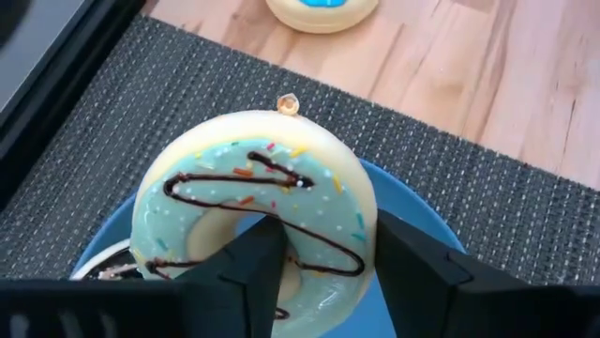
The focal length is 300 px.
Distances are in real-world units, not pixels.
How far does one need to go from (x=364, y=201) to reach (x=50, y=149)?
21.0 centimetres

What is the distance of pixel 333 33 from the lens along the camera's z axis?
20.0 centimetres

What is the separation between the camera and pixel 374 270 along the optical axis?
97 millimetres

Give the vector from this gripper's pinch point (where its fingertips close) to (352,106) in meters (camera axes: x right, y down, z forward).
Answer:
(0.020, -0.059, 0.072)

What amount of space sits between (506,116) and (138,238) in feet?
0.659

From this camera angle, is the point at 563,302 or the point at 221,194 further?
the point at 221,194

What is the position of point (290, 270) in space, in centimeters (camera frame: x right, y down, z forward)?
(-0.4, 3.1, 9.5)

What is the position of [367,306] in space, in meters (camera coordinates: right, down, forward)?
(0.032, 0.065, 0.148)

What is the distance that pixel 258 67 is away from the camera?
19.3 cm

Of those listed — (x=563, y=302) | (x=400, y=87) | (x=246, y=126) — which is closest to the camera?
(x=563, y=302)

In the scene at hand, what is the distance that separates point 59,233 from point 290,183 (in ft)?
0.572

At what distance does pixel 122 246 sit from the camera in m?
0.129

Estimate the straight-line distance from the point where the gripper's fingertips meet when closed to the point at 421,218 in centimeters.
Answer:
5.0

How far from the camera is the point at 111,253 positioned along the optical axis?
0.128 m

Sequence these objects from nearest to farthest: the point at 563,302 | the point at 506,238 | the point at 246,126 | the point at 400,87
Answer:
the point at 563,302 < the point at 246,126 < the point at 506,238 < the point at 400,87

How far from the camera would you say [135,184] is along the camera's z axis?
0.588ft

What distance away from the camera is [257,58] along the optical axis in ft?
0.641

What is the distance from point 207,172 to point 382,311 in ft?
0.372

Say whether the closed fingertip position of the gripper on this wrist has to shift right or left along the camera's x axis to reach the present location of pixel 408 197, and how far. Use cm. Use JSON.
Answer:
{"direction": "right", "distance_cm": 3.7}

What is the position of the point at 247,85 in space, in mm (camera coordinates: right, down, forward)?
(-34, -54, 189)

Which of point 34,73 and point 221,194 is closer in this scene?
point 221,194

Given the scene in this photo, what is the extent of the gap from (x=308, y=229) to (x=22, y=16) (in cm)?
26.6

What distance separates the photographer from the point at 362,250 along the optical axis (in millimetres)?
90

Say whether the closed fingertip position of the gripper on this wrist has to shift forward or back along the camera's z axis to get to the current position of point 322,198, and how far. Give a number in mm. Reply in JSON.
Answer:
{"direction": "back", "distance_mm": 27}

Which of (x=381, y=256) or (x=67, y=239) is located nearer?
(x=381, y=256)

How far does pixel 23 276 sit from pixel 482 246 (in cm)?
25.6

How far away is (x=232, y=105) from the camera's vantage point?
0.608 ft
